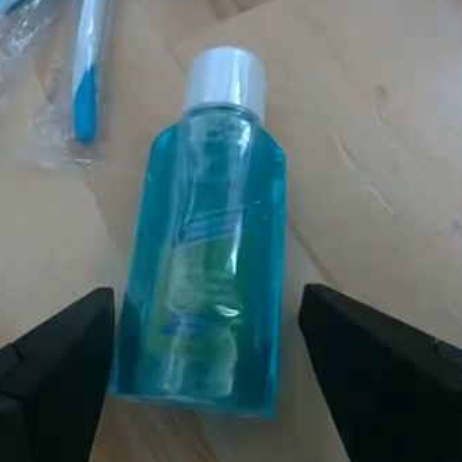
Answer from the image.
In camera coordinates, the blue mouthwash bottle has a depth of 9.7 cm.
The width across the blue mouthwash bottle works out to 3.6 cm.
